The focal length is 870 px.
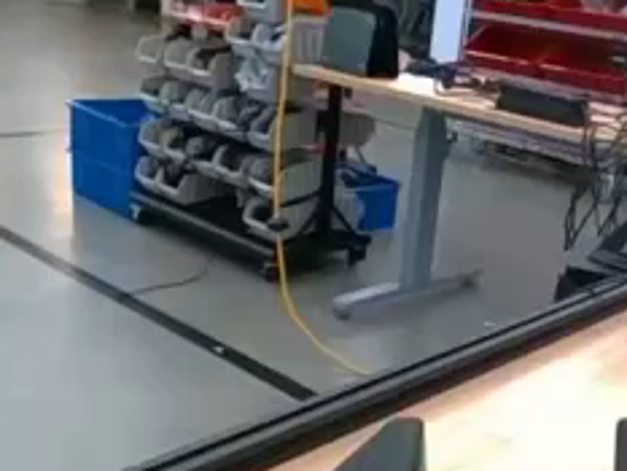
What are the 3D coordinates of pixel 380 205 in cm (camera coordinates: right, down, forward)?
(28.7, -11.6, 357.5)

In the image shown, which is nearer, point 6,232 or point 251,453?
point 251,453

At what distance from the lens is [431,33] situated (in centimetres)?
537.6

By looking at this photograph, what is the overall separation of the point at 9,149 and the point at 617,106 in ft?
11.505

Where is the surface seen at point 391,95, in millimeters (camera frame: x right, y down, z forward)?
(240, -407, 2602)

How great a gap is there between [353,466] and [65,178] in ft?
14.654

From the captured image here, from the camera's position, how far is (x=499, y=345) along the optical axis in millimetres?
601

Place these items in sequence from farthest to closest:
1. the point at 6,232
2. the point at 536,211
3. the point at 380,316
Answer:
the point at 536,211, the point at 6,232, the point at 380,316

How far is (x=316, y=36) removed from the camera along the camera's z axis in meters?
2.888

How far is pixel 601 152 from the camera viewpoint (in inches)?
83.03

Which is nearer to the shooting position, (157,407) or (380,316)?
(157,407)

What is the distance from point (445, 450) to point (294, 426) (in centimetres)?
8.7

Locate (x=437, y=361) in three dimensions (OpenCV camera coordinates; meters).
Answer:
(0.082, 0.083, 0.562)

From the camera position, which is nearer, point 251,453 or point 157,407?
point 251,453

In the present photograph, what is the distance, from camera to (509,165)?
5.210 m

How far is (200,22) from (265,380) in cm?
149.6

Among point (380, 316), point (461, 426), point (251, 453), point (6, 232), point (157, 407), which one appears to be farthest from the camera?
point (6, 232)

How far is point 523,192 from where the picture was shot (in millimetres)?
4884

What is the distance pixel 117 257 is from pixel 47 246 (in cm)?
28.5

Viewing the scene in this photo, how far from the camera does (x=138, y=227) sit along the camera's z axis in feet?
12.443

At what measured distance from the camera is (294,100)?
10.003ft

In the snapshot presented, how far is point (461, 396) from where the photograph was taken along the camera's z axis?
0.546 m

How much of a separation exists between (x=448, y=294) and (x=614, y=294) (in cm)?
252.3
